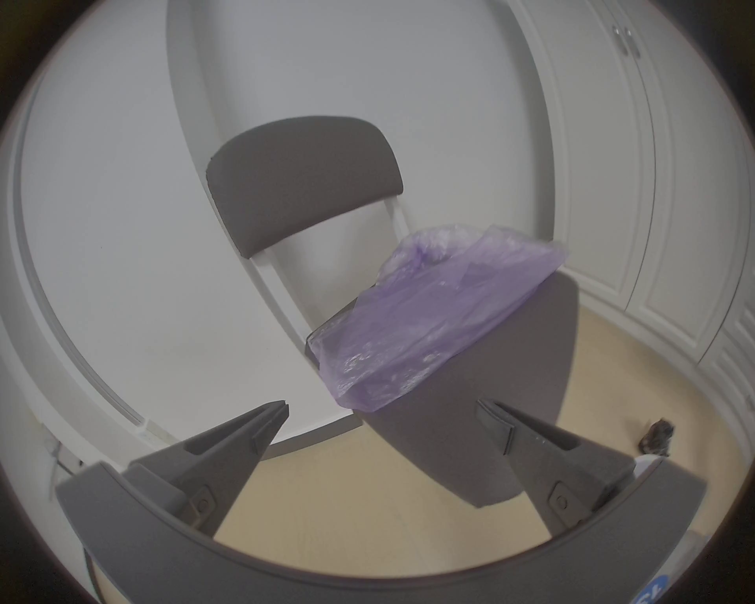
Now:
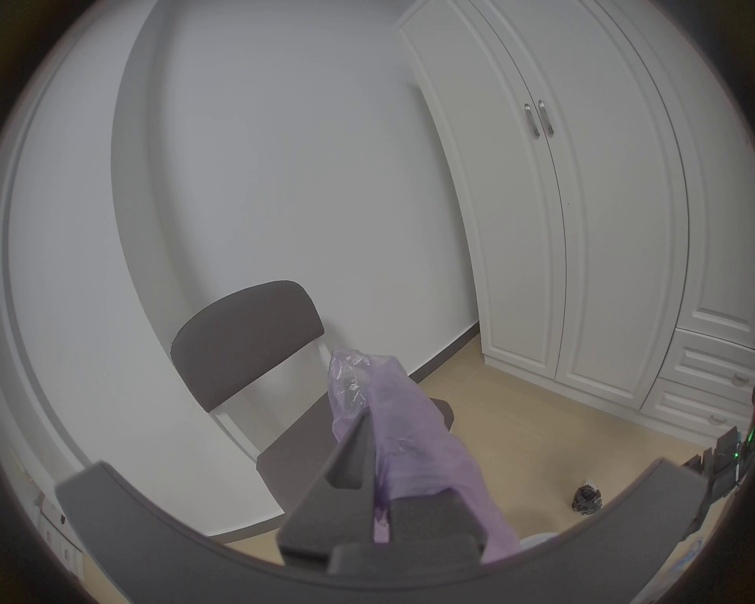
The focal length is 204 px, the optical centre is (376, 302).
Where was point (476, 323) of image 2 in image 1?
hidden
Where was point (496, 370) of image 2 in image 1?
hidden
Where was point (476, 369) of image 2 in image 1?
hidden
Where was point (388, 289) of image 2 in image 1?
[461, 176]
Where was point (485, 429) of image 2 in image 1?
hidden
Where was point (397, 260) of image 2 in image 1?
[473, 147]
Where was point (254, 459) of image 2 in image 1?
[300, 339]
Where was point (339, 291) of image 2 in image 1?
[409, 165]
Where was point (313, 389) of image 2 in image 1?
[368, 279]
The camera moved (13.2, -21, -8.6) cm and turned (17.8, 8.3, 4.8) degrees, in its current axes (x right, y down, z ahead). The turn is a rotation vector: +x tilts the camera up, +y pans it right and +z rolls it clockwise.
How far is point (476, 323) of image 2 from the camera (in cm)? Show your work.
In image 1: hidden, so can't triangulate
Depth by eye: about 127.7 cm
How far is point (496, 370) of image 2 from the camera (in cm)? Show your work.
In image 1: hidden, so can't triangulate
Depth by eye: about 97.0 cm
